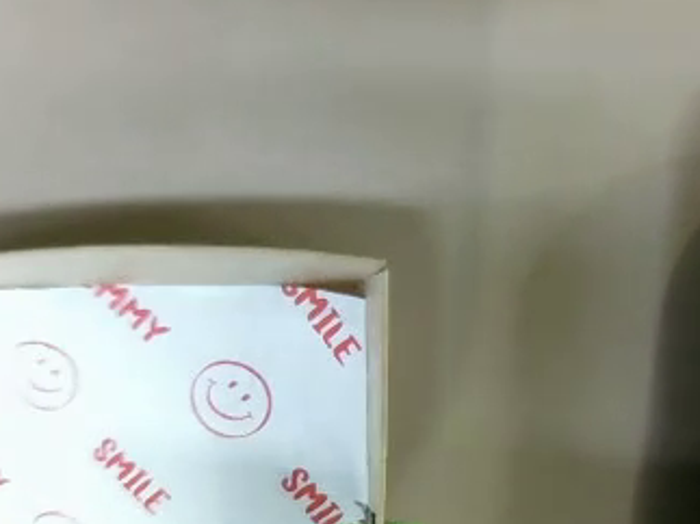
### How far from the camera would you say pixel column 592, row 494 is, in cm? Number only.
16.4

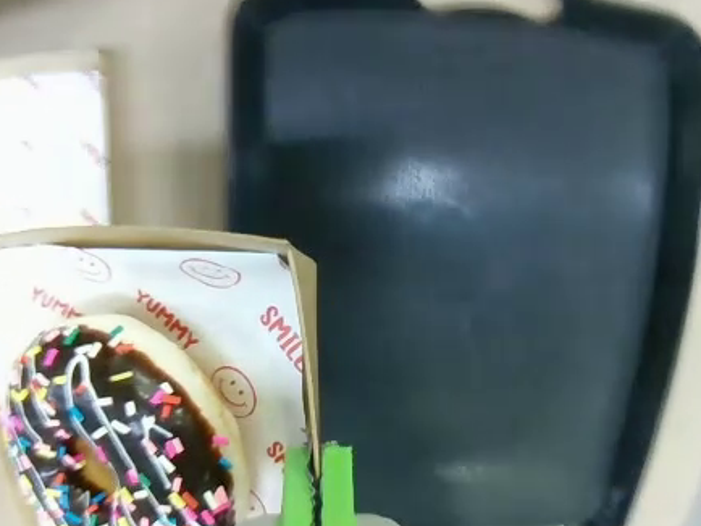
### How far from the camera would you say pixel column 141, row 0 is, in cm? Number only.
31.1

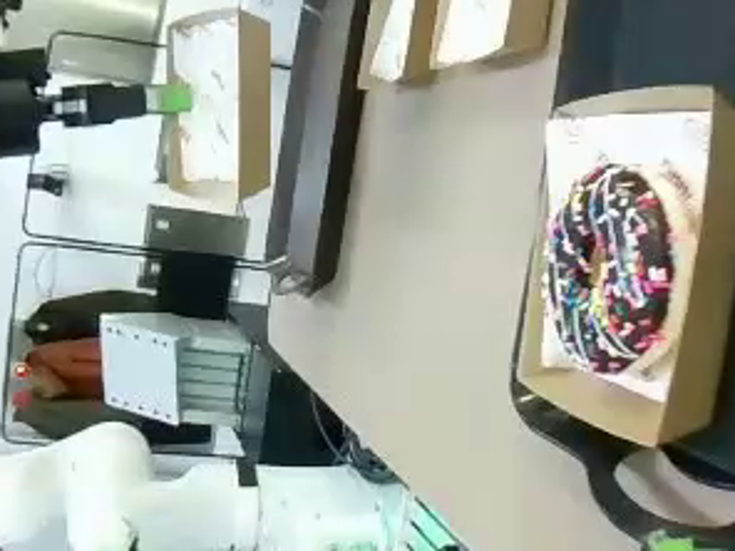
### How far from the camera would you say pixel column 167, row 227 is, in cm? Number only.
465.1

